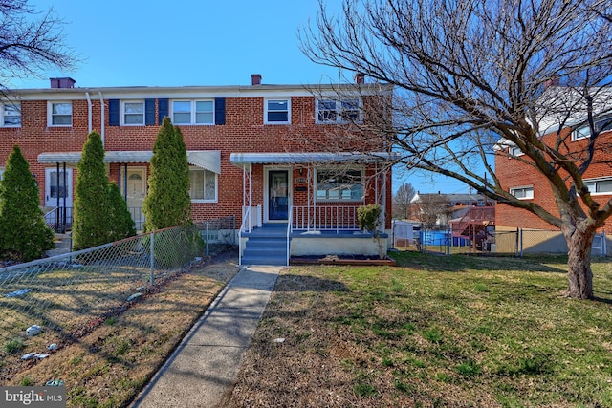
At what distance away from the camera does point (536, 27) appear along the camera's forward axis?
3.98 meters

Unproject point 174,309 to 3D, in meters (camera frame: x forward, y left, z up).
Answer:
(4.73, 2.05, -1.64)

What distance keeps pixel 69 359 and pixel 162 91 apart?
1059 cm

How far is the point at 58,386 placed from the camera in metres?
2.76

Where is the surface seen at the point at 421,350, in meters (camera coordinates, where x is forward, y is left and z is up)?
(3.48, -1.32, -1.68)

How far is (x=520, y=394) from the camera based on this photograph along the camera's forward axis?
8.96ft

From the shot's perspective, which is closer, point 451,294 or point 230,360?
point 230,360

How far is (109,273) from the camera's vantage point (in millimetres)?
6633

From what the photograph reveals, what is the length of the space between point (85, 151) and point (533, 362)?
9726mm

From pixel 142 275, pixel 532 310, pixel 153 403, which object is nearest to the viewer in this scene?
pixel 153 403

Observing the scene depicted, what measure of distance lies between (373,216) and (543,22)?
5429 mm

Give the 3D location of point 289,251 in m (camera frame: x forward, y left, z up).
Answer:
(8.63, 0.48, -1.36)

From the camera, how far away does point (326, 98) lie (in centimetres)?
797

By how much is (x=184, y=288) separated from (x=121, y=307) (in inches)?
45.6

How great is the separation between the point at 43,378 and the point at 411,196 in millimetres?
58214

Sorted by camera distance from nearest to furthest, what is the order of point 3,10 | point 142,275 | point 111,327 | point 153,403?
point 153,403 → point 111,327 → point 142,275 → point 3,10

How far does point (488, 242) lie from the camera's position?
60.1 ft

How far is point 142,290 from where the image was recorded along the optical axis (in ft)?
18.3

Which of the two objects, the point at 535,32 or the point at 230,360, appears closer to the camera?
the point at 230,360

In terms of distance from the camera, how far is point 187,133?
38.2ft

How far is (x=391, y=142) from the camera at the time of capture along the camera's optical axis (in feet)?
19.5

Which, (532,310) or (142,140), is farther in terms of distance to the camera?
(142,140)

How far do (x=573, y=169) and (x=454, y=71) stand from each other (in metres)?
2.81
